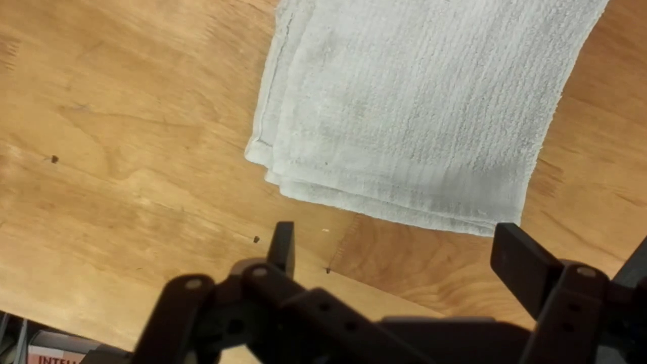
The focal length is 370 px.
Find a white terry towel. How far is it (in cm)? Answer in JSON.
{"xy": [412, 85], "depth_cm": 26.4}
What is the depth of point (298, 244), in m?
0.30
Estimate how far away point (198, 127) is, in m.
0.27
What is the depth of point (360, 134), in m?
0.27
